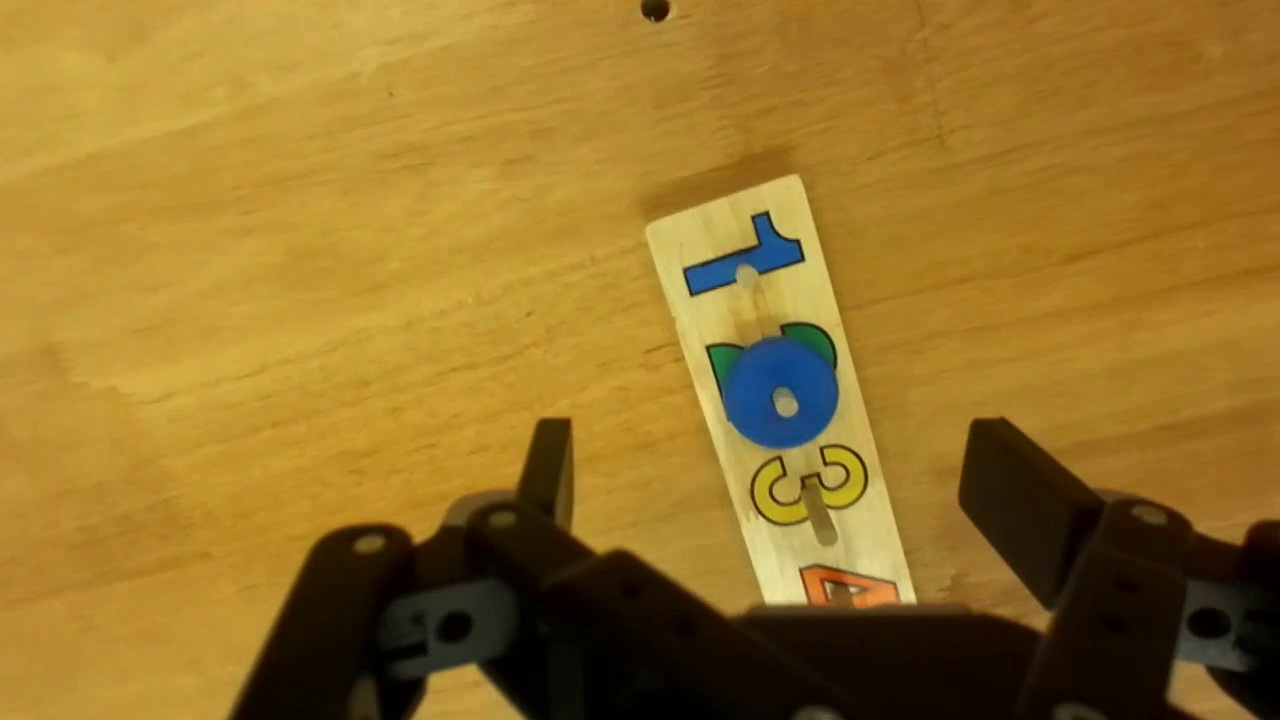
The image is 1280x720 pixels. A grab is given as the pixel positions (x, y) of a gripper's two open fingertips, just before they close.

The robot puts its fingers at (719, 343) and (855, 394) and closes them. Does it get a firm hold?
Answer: Yes

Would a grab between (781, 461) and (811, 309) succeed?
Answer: Yes

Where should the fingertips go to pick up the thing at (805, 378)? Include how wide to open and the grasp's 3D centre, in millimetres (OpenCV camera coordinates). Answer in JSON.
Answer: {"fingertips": [[694, 398], [867, 369]], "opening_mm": 58, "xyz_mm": [46, 7, 245]}

